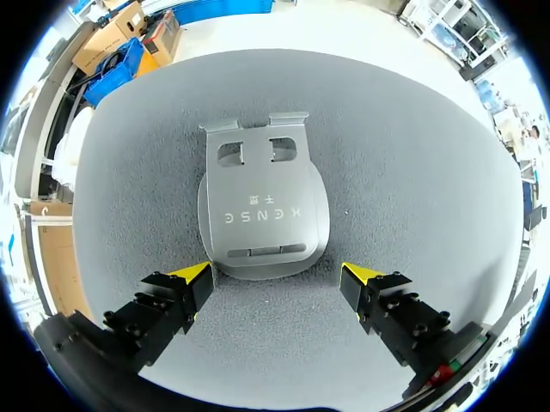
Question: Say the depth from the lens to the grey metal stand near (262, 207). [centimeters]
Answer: 9.5cm.

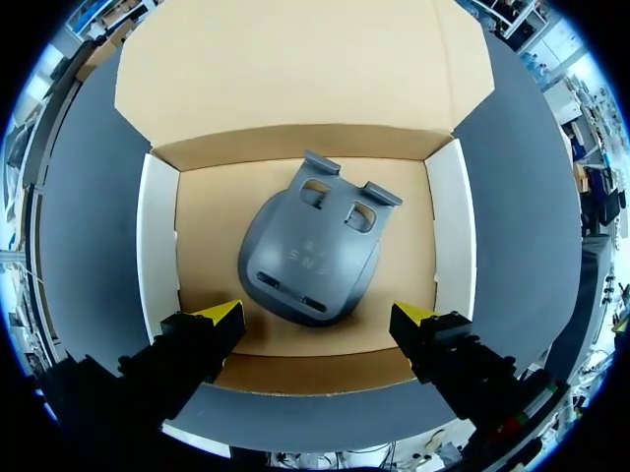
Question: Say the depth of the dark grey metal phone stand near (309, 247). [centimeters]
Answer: 11.0cm.

